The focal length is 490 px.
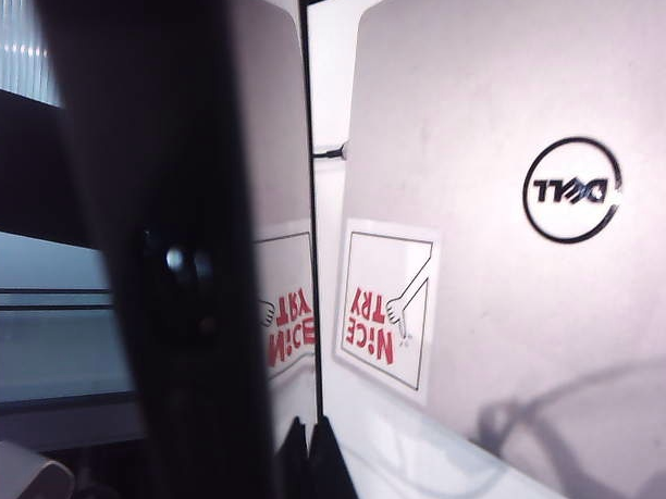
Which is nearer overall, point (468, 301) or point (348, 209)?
point (468, 301)

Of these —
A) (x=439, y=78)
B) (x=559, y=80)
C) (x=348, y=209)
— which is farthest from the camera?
(x=348, y=209)

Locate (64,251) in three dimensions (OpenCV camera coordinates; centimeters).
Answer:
(-166.6, 1.3, 312.2)

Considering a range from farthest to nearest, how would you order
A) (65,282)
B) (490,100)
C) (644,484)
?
(65,282)
(490,100)
(644,484)

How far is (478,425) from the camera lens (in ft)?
0.716

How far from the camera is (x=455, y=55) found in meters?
0.239

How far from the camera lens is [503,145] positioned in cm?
21.2

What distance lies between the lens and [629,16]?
16.6 cm

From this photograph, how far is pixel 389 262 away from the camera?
0.914 ft

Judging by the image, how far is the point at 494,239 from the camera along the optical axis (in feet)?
0.699

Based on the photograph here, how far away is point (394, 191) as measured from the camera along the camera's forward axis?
0.909 ft

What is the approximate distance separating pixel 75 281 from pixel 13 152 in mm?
2228

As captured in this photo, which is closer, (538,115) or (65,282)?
(538,115)

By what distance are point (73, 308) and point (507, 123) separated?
11.761ft

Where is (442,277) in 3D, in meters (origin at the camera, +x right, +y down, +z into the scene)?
(0.053, 0.014, 0.241)

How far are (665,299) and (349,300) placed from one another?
185 mm

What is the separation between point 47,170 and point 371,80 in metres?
1.210

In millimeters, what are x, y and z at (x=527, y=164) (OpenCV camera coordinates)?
(79, -35, 200)

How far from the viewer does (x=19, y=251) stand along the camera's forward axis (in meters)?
2.997

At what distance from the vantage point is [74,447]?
8.910ft

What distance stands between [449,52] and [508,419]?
0.172 m

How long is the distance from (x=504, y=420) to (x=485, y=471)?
48 mm
